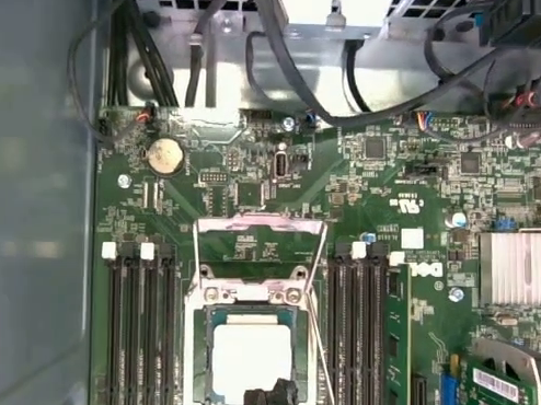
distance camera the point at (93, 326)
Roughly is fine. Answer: It's roughly 24 centimeters from the lens.
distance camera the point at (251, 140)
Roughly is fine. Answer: It's roughly 26 centimeters from the lens.
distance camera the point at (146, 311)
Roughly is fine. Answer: It's roughly 24 centimeters from the lens.
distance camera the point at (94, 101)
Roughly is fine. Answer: It's roughly 25 centimeters from the lens.
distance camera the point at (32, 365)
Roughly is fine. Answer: It's roughly 17 centimeters from the lens.
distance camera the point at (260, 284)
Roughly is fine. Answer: It's roughly 24 centimeters from the lens.
